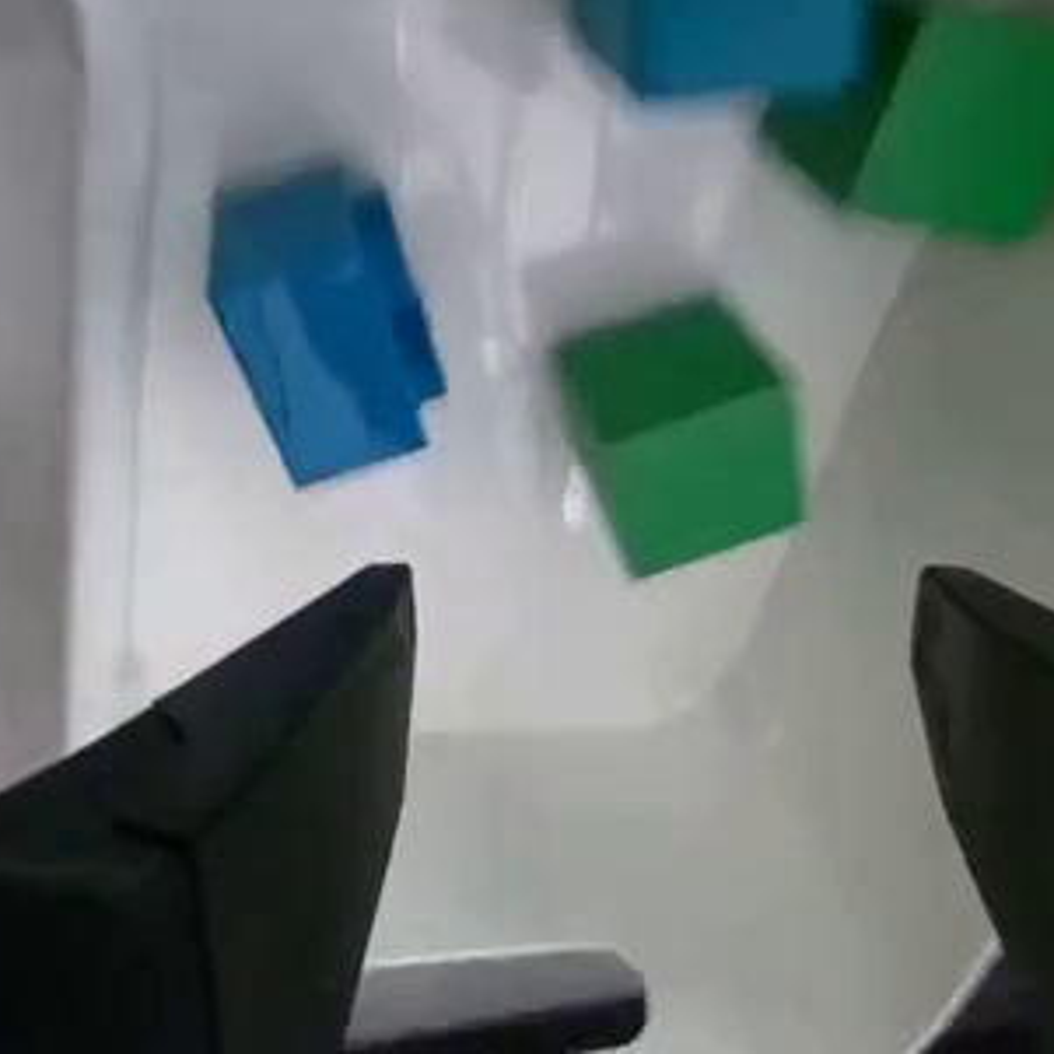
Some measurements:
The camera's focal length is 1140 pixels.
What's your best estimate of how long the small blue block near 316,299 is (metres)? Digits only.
0.041

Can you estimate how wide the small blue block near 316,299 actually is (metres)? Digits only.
0.025

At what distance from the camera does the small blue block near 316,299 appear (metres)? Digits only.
0.141

